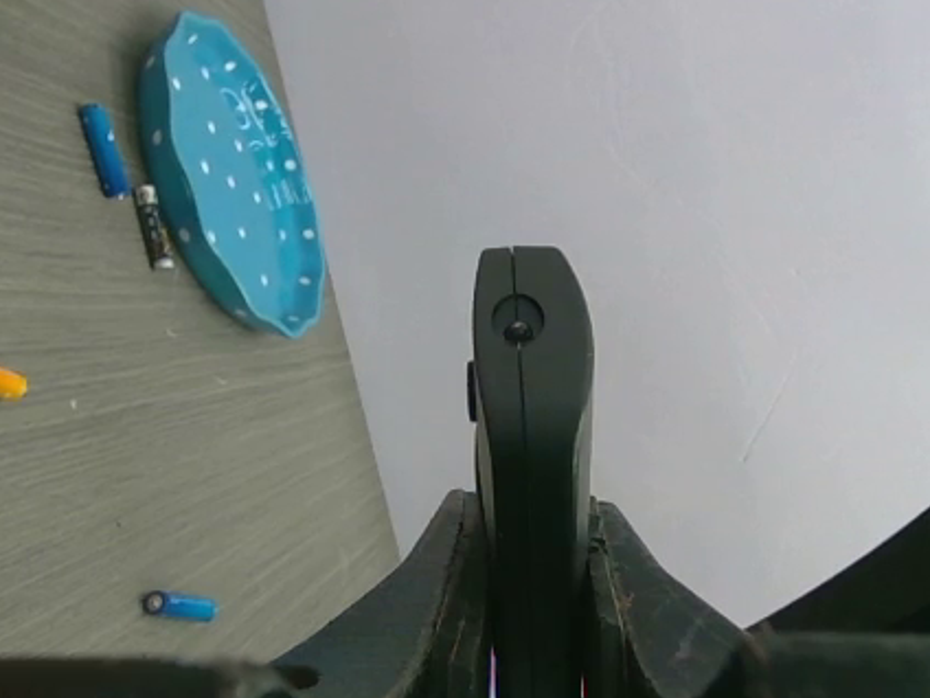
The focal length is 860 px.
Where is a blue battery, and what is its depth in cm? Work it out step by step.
Location: (97, 121)
Opposite edges: (90, 103), (119, 195)
Size in pixels = √((119 - 90)² + (195 - 103)²) = 96 px
Physical size ≈ 4.3 cm
Depth = focal length × physical size / size in pixels = 860 × 4.3 / 96 = 38.5 cm
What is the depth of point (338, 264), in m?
0.744
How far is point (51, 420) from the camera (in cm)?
33.1
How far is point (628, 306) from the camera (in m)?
0.742
